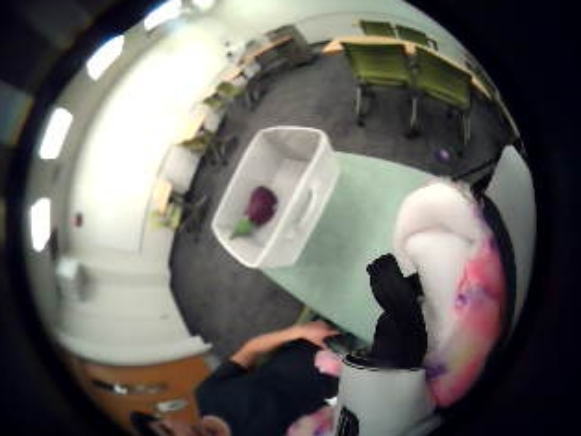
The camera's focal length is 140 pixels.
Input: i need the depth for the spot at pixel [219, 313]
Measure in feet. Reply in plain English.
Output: The z-distance from the camera to the spot at pixel [219, 313] is 4.9 ft.
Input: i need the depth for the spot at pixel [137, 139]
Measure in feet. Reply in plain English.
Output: The z-distance from the camera to the spot at pixel [137, 139] is 4.1 ft.
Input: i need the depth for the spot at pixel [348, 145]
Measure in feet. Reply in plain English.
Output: The z-distance from the camera to the spot at pixel [348, 145] is 3.9 ft.
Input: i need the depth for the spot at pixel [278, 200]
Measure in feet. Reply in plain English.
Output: The z-distance from the camera to the spot at pixel [278, 200] is 1.5 ft.
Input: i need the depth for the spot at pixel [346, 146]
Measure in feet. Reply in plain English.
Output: The z-distance from the camera to the spot at pixel [346, 146] is 3.9 ft.
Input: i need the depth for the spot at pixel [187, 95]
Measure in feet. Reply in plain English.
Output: The z-distance from the camera to the spot at pixel [187, 95] is 5.2 ft.
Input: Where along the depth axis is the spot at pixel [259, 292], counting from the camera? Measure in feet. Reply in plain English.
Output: The camera sees the spot at pixel [259, 292] at a depth of 4.4 ft.
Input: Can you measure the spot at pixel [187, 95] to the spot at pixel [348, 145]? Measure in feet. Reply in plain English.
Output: In the real scene, the spot at pixel [187, 95] and the spot at pixel [348, 145] are separated by 9.4 ft, point to point.
